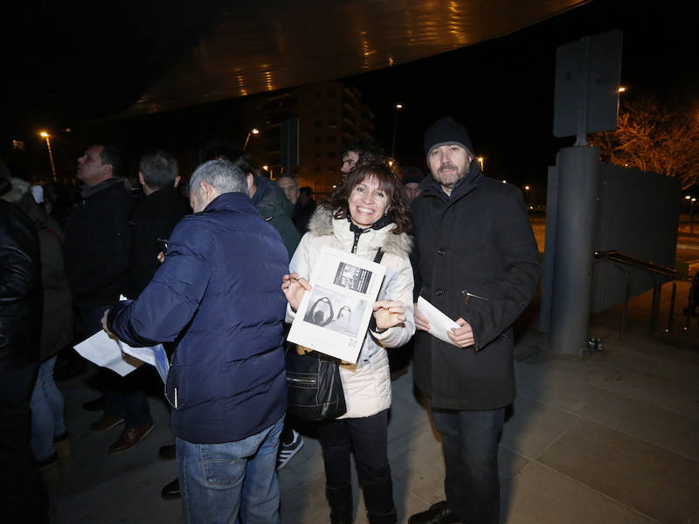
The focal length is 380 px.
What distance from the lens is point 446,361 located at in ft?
7.36

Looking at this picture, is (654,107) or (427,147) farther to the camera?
(654,107)

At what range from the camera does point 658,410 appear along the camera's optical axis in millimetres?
3913

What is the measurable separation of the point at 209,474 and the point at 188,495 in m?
0.16

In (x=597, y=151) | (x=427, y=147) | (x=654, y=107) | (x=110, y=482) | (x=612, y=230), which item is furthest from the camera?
(x=654, y=107)

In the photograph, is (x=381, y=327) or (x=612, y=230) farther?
(x=612, y=230)

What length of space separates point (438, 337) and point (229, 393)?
3.64 ft

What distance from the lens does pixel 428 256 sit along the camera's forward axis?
2289 mm

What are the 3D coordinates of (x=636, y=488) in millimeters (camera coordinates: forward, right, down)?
(2795, 2113, 1669)

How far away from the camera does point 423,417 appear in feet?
12.7

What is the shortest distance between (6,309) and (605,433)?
471 cm

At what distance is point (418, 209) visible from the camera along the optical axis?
2.42m

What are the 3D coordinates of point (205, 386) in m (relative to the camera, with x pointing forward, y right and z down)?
(1.71, -0.64, 0.56)

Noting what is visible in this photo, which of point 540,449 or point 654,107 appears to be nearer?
point 540,449

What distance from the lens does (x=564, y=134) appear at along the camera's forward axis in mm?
5264

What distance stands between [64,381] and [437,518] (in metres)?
4.71

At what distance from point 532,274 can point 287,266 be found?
1.34 meters

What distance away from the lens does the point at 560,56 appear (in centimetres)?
513

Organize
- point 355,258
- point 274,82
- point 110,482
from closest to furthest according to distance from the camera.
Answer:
point 355,258
point 110,482
point 274,82

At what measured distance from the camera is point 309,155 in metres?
70.2

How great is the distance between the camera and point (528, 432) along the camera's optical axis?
11.7 ft

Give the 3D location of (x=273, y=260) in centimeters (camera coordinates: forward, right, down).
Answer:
(192, -38, -1)

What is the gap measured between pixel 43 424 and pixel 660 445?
5.10 metres
